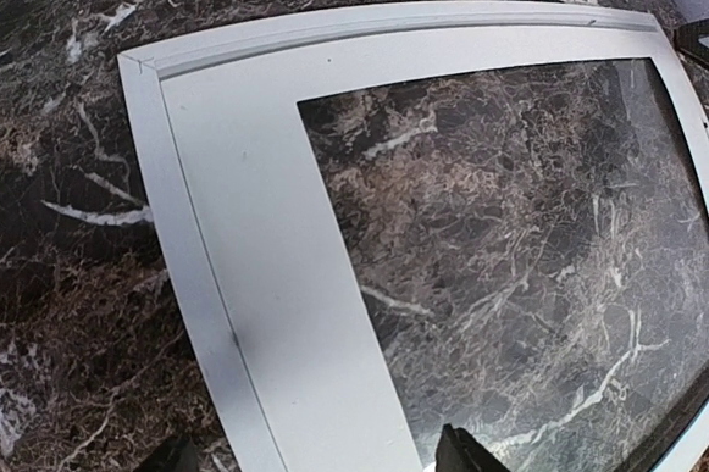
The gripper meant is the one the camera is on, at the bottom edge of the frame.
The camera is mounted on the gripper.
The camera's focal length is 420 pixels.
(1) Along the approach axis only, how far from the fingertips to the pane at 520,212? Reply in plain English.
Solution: Moving straight along its axis, the tool tip reaches the level of the pane at 520,212 after 11.8 centimetres.
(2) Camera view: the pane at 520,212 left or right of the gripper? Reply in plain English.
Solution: To reach the pane at 520,212, the hand has to go right.
